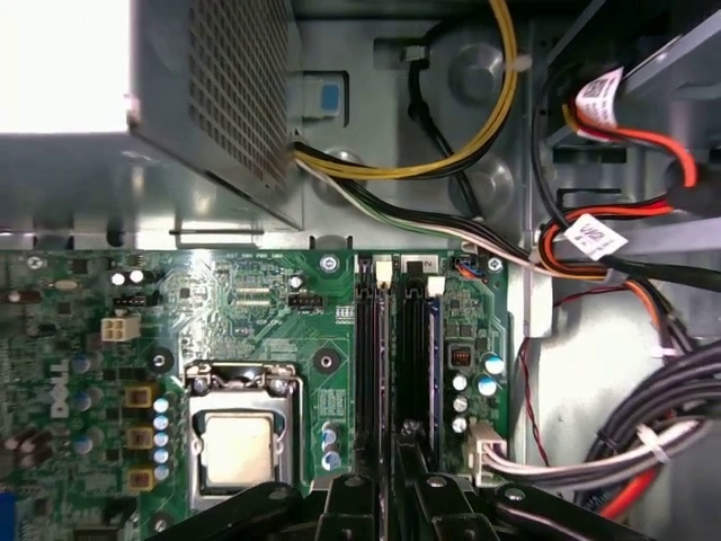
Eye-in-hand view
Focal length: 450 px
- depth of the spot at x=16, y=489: 20.0 cm
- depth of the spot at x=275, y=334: 19.8 cm
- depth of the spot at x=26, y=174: 8.2 cm
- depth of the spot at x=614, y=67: 13.4 cm
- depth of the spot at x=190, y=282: 19.9 cm
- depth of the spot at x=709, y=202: 12.0 cm
